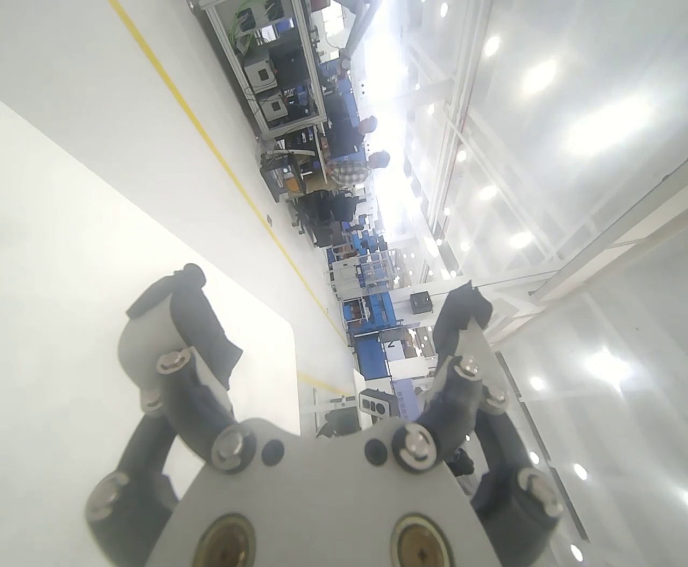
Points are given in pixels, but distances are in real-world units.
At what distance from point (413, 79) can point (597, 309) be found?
537.6 cm

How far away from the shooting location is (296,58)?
2.529m

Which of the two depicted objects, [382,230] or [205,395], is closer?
[205,395]

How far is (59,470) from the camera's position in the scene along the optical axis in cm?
20.8

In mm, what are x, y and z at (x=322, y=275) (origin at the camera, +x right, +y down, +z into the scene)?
(-192, -145, 5316)

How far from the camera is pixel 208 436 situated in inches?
2.59

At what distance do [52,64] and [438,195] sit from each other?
645.4 centimetres

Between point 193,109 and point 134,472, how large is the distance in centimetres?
229.9

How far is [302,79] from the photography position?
266.4cm

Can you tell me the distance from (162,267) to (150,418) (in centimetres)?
36.1

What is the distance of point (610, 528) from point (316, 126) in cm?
667.9

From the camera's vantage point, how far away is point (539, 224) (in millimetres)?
3909

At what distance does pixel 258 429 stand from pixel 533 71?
5.445m

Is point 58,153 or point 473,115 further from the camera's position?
point 473,115

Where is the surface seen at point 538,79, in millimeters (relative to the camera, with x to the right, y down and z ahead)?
(2956, -2879, 3405)

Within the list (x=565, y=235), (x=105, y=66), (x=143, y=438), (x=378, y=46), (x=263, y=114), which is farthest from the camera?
(x=378, y=46)

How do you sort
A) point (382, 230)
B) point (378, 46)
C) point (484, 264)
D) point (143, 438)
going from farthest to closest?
1. point (382, 230)
2. point (484, 264)
3. point (378, 46)
4. point (143, 438)

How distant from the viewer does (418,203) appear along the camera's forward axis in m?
6.277

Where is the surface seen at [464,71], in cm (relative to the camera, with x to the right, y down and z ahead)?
(247.6, -388.7, 443.5)

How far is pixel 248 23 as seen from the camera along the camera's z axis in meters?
2.197

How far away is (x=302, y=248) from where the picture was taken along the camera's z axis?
4.025 meters

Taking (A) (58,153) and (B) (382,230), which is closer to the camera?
(A) (58,153)

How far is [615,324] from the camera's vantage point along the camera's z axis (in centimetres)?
318.1
